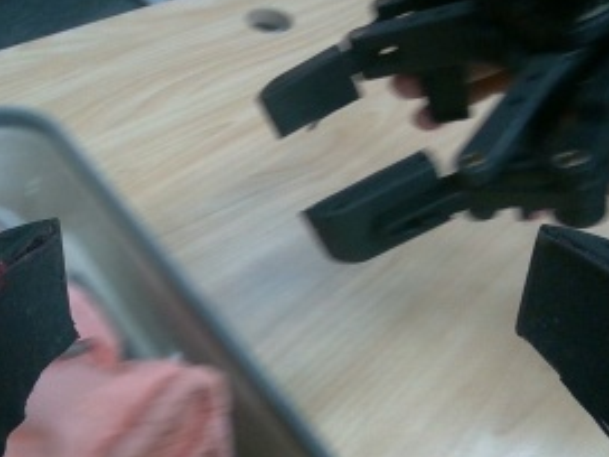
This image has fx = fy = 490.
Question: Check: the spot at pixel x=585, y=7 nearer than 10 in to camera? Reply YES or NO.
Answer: YES.

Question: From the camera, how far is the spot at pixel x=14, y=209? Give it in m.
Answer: 0.280

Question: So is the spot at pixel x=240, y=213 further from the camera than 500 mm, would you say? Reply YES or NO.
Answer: NO.

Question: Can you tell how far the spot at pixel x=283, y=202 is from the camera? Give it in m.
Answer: 0.354

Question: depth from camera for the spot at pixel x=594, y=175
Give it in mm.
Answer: 129

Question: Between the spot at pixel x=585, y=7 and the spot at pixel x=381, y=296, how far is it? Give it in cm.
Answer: 20.6

